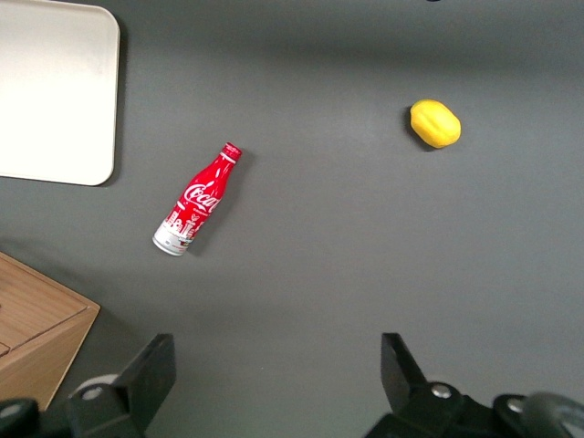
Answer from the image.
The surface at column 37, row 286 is 3.8 centimeters above the work surface.
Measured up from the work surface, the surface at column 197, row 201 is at 5.2 centimeters.
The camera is 56.1 centimeters above the work surface.
